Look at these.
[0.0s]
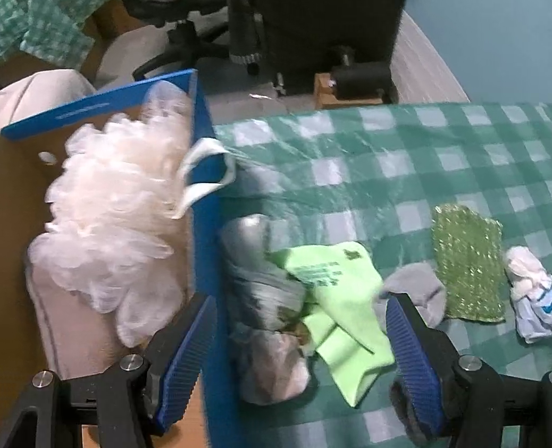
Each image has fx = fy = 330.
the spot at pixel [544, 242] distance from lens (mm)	260
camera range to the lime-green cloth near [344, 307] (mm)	239
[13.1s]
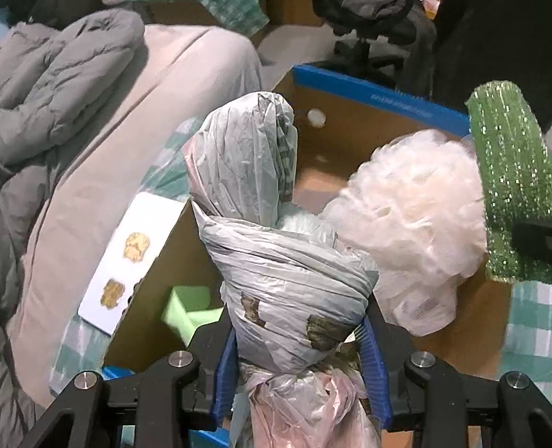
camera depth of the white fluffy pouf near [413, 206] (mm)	210
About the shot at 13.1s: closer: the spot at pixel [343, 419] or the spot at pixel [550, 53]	spot at pixel [343, 419]
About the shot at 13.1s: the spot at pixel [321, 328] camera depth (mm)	89
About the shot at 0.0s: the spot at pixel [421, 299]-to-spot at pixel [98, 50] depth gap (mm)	1252
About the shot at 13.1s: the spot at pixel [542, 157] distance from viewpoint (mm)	111
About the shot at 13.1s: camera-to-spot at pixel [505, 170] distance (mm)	123
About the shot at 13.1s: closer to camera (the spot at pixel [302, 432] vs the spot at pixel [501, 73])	spot at pixel [302, 432]
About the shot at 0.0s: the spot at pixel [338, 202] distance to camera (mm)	295
